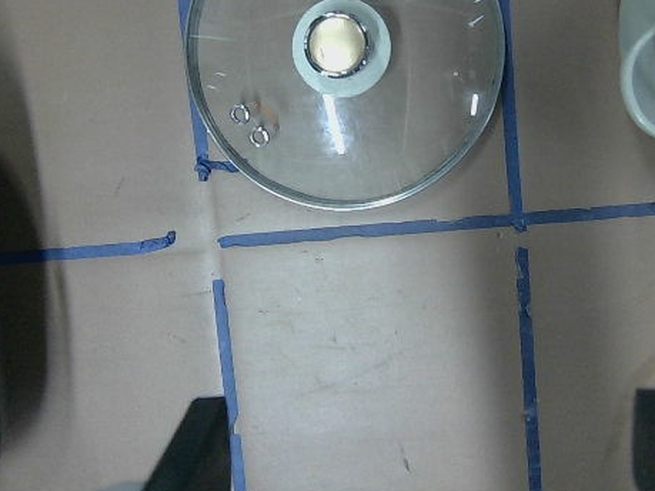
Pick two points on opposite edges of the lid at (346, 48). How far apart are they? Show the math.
Physical span ≈ 23.9 cm
Opposite edges: (187, 48), (503, 48)
Span in the image = 503 - 187 = 316 px
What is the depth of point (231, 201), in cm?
51.8
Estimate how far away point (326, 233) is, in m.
0.518
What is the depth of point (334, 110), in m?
0.506
